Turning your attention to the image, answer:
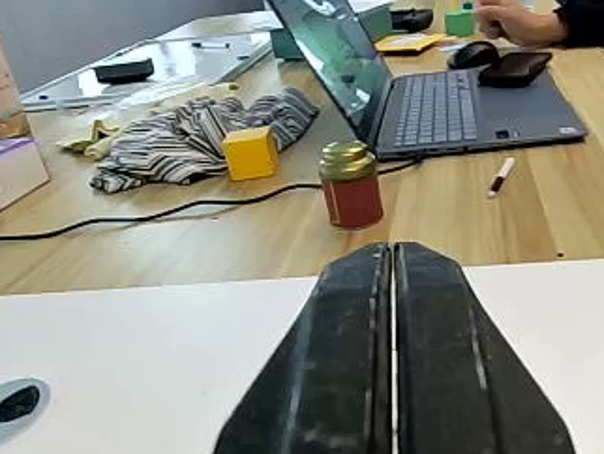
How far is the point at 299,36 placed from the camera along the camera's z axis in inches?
25.28

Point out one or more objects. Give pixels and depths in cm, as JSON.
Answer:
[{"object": "wooden desk", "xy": [599, 197], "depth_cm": 51.6}]

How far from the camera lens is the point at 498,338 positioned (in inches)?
2.54

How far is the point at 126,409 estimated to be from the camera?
1.172 feet

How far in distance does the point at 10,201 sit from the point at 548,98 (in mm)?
723

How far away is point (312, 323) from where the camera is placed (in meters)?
0.07

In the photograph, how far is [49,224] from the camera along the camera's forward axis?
680mm

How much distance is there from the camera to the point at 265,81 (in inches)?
46.39

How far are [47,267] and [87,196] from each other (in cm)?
16.9

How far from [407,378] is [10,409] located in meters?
0.38

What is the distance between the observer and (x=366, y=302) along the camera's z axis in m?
0.07

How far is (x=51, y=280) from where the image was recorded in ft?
1.85

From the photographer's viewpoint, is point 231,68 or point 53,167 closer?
point 53,167

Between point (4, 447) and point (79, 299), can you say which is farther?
point (79, 299)

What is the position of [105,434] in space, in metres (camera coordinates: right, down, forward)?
(-0.111, 0.119, 0.342)

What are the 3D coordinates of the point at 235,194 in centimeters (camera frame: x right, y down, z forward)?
(-7.4, -3.8, 67.1)

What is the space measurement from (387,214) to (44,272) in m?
0.33

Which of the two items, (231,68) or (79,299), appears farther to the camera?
(231,68)
